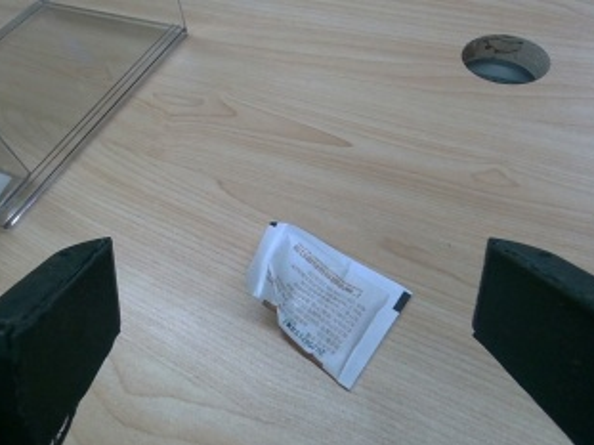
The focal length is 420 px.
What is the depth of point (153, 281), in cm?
19.4
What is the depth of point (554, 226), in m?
0.187
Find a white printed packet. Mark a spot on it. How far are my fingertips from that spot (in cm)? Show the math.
Where the fingertips would meet: at (293, 253), depth: about 11.2 cm
White printed packet: at (339, 302), depth: about 17.3 cm
Ahead = object depth - fingertip depth = 17.3 - 11.2 = 6.1 cm
Right of the fingertips: about 2.4 cm
Down from the fingertips: about 2.4 cm
Total distance = sqrt(ahead^2 + right^2 + down^2) = sqrt(6.1^2 + 2.4^2 + 2.4^2) = 7.0 cm
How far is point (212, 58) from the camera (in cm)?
28.3
